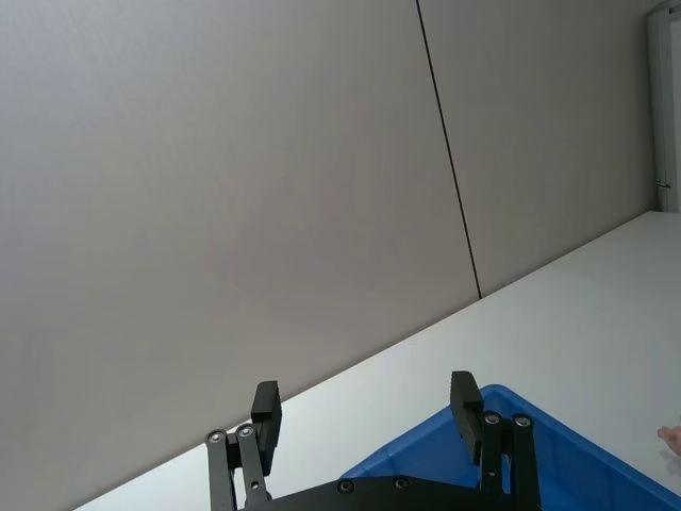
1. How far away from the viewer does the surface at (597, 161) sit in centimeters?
about 72.4 centimetres
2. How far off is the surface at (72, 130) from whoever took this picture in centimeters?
about 42.9 centimetres
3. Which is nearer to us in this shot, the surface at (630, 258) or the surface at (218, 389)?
the surface at (218, 389)
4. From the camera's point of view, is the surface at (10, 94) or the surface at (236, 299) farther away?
the surface at (236, 299)
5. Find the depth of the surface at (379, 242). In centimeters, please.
about 59.1 centimetres
